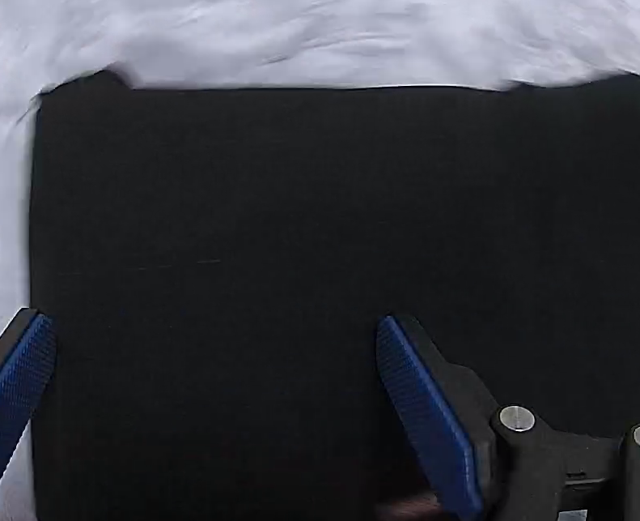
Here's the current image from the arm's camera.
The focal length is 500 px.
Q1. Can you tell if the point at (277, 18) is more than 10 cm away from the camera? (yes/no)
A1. Yes

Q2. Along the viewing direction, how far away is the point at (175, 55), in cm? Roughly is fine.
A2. 21

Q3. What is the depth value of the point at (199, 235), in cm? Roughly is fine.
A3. 15

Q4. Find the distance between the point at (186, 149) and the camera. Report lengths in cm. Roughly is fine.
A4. 16

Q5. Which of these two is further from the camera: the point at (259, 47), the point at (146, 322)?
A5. point at (259, 47)

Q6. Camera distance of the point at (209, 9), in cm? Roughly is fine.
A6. 22

